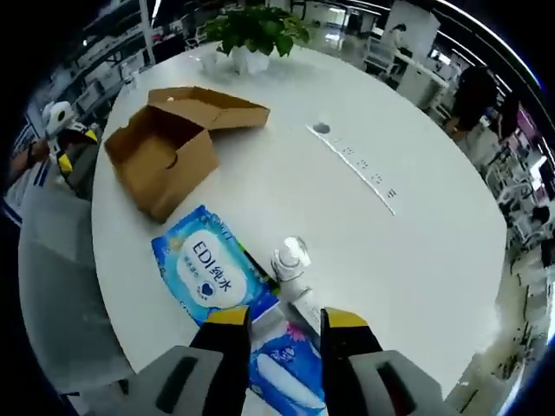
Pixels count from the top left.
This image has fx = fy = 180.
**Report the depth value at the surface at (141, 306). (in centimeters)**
20.7 cm

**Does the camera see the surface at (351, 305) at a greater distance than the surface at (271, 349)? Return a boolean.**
true

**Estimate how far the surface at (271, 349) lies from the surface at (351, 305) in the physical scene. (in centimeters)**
13.3 cm

